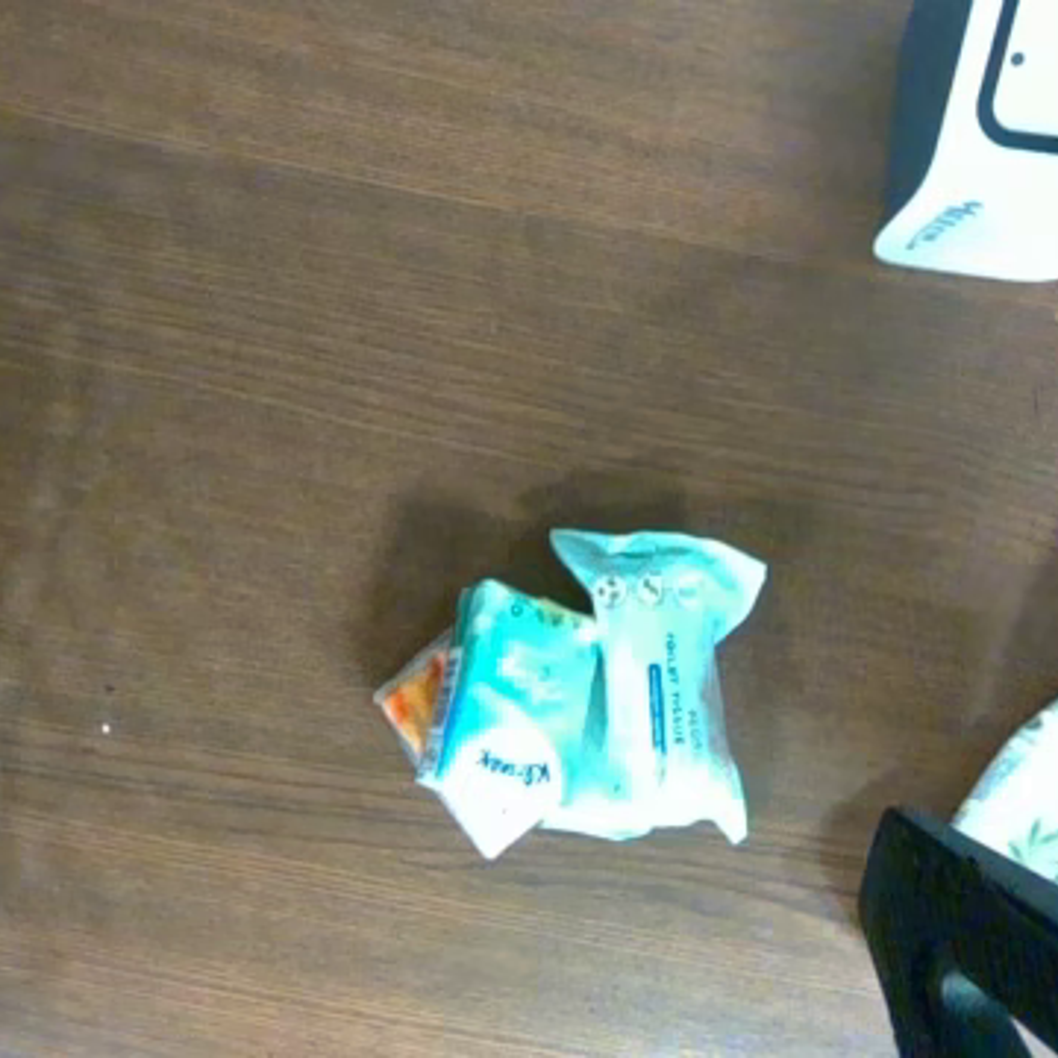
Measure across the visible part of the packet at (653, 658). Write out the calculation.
Actual span ≈ 10.8 cm
Opposite edges: (644, 825), (660, 534)
Span in pixels = √((660 − 644)² + (825 − 534)²) = 291 px
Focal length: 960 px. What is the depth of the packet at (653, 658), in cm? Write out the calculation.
Distance from the camera = focal length × actual span / span in pixels = 960 × 10.8 / 291 = 35.6 cm
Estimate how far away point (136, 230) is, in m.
0.401
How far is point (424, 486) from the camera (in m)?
0.394
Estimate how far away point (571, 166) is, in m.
0.407
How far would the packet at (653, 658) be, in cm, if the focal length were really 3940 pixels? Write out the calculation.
Distance from the camera = focal length × actual span / span in pixels = 3940 × 10.8 / 291 = 146.2 cm
